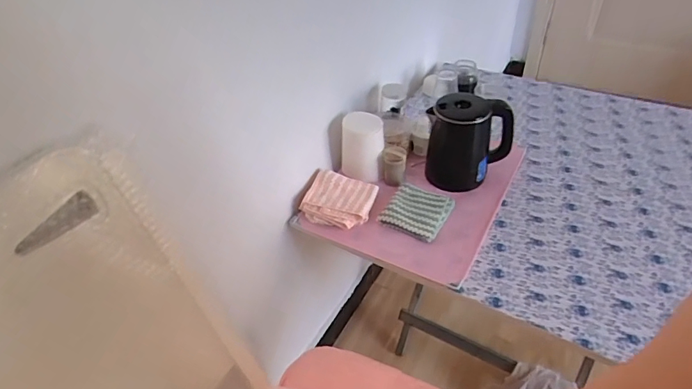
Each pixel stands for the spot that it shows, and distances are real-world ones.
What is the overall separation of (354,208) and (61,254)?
0.511 metres

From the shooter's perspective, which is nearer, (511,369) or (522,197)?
(522,197)

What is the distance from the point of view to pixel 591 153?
3.370 feet

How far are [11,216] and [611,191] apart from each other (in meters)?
1.009

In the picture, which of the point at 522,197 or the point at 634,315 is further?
the point at 522,197

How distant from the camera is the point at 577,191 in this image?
3.037 feet

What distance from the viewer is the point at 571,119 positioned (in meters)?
1.140

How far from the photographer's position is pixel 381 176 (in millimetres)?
990

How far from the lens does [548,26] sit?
217.5cm

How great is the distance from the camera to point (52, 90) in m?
1.011

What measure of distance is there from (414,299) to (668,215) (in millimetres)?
655

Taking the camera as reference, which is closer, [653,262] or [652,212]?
[653,262]

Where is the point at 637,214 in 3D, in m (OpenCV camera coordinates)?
(0.570, 0.039, 0.861)

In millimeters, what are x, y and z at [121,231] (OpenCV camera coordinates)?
(-250, 41, 491)

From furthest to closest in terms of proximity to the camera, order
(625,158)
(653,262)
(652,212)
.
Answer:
(625,158) → (652,212) → (653,262)

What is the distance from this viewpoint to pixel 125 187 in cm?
49.5

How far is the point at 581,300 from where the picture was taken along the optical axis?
72.1 centimetres

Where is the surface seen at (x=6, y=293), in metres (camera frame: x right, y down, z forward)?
(-0.340, 0.099, 0.442)

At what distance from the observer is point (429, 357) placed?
4.180 feet

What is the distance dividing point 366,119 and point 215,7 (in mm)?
482

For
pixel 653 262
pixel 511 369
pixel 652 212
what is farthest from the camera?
pixel 511 369

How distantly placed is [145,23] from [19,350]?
909 mm

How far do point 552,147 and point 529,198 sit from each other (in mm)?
208
